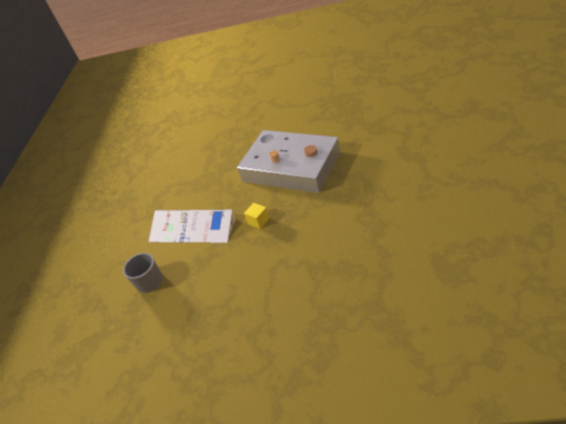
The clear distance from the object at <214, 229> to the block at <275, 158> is 0.089 m.
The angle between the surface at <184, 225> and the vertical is 68 deg.
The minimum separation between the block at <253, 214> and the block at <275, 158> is 0.070 m.
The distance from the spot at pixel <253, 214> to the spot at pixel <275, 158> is 0.121 m.
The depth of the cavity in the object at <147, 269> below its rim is 0.039 m.
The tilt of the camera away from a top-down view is 46 deg.
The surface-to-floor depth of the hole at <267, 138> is 0.007 m.
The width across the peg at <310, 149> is 0.023 m.
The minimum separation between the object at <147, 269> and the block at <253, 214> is 0.162 m.
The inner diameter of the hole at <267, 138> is 0.029 m.
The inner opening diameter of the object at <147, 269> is 0.045 m.
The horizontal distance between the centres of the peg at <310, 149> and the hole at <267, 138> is 0.106 m.
